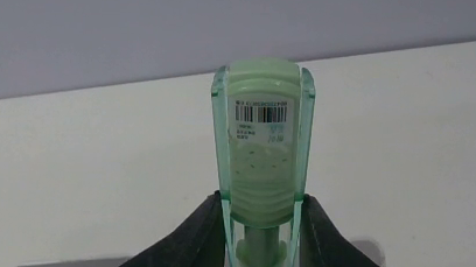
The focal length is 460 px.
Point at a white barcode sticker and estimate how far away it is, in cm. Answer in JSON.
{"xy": [260, 118], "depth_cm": 12.4}
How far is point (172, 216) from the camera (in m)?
0.393
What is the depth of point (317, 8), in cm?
43.2
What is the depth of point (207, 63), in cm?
47.4
